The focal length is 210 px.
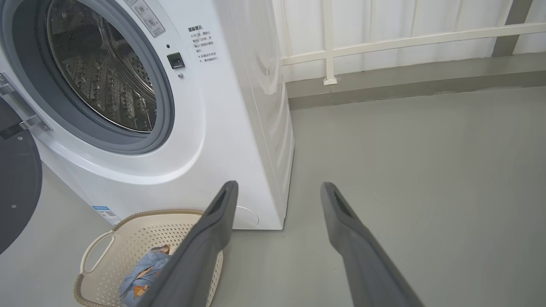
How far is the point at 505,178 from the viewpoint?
529 mm

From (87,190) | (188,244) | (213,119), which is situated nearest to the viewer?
(188,244)

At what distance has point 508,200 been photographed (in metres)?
0.48

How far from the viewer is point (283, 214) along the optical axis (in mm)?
549

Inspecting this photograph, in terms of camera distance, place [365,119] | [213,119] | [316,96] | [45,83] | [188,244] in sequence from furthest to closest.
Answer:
1. [316,96]
2. [365,119]
3. [45,83]
4. [213,119]
5. [188,244]

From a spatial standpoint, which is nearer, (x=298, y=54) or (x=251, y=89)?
(x=251, y=89)

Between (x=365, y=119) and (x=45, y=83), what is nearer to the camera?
(x=45, y=83)

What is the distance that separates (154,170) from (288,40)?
0.86 metres

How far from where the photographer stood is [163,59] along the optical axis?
1.069 ft

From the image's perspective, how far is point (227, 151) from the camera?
0.40 m

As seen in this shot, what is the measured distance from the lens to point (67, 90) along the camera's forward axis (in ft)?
1.50

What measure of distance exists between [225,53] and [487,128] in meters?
0.89

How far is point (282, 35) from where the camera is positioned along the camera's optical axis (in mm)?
1007

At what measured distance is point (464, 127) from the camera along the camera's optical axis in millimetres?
721

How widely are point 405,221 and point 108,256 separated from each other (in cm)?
71.3

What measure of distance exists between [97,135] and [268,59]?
1.388 feet

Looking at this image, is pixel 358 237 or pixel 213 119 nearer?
pixel 358 237

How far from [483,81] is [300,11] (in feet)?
2.76

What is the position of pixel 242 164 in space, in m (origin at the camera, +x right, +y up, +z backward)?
(-0.057, -0.025, -0.414)

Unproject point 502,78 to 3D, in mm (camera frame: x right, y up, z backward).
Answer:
(946, 302, -826)

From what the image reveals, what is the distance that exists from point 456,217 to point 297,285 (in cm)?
39.8

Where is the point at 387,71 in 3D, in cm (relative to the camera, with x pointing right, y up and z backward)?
(58.8, 40.6, -107.1)

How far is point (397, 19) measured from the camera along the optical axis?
2.963ft
